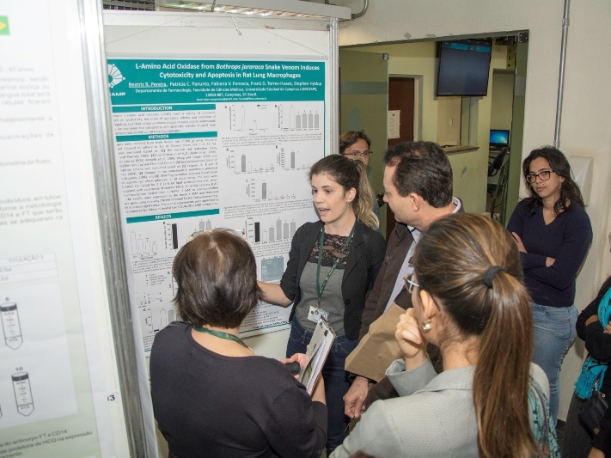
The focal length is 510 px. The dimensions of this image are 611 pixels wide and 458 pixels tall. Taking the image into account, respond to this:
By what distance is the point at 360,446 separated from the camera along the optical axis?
111cm

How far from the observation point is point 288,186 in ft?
7.95

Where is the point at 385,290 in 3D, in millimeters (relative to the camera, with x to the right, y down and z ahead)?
(324, 251, 2061)

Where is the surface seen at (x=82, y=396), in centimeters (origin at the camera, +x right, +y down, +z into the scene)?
(-56, 42, 127)

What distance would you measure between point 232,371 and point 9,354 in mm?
520

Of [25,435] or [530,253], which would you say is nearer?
[25,435]

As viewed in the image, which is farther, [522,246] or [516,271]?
[522,246]

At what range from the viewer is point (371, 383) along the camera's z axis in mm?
2237

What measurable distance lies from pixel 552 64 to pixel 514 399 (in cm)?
260

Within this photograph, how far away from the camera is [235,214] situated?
2.31m

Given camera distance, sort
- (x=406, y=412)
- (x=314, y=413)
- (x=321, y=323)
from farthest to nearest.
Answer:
(x=321, y=323) > (x=314, y=413) > (x=406, y=412)

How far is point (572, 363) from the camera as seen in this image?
320 cm

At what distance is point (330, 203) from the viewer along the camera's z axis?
2311 mm

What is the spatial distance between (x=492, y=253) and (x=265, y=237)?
1433 mm

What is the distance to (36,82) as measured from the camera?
1.10 m

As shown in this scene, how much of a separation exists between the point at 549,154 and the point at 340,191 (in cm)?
129

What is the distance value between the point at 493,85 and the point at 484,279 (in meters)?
8.53

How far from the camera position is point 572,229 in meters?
2.71

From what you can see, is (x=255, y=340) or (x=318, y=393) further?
(x=255, y=340)

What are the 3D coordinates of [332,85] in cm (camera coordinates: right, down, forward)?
(13, -69, 245)

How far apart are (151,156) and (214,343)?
3.41 ft

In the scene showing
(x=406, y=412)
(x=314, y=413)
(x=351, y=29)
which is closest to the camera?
(x=406, y=412)

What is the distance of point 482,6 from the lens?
325 cm
